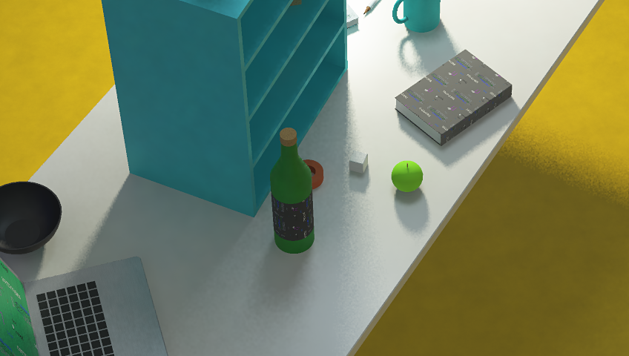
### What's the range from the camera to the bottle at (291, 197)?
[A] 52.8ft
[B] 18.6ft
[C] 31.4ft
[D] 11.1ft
D

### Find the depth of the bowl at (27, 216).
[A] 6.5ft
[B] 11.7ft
B

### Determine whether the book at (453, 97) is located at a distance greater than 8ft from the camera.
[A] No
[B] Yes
B

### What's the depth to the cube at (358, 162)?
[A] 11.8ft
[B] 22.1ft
A

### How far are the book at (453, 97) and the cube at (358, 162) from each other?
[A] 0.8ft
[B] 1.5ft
A

